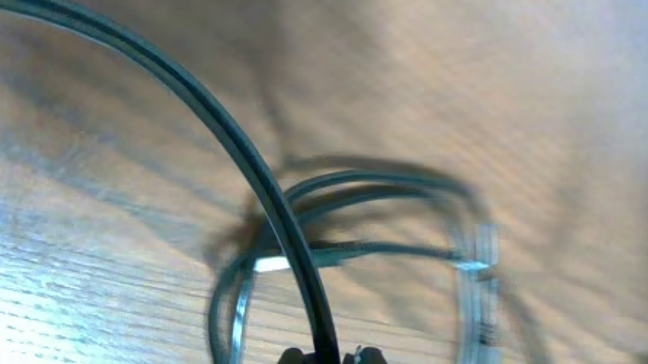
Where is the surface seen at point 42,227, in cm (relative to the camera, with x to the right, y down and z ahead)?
(-8.1, 1.3, 13.8)

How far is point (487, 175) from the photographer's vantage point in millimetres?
234

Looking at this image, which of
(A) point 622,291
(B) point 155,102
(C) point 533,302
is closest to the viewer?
(B) point 155,102

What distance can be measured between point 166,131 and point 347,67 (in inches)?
2.82

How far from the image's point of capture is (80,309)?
0.479 ft

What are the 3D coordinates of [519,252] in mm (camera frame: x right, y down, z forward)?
(109, 39, 259)

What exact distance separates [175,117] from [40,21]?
43 millimetres

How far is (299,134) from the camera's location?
0.176 metres

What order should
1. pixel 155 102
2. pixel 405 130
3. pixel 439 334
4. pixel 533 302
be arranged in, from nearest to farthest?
pixel 155 102, pixel 405 130, pixel 439 334, pixel 533 302

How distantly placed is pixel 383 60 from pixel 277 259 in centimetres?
8.9

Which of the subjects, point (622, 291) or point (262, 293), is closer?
point (262, 293)

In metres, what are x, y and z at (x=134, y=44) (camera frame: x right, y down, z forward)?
(-0.056, -0.040, 0.142)

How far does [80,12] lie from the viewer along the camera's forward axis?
134 millimetres

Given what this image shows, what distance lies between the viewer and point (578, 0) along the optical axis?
0.815 ft

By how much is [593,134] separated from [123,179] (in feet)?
0.846

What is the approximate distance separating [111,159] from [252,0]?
2.69 inches

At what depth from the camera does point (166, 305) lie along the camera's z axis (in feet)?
0.525

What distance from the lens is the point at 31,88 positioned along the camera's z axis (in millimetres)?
131

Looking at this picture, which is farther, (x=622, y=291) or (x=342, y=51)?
(x=622, y=291)

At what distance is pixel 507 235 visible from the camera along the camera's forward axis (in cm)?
25.1

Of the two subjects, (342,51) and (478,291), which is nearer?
(342,51)

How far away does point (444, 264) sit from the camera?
0.228 meters

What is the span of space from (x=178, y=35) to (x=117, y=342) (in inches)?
3.96
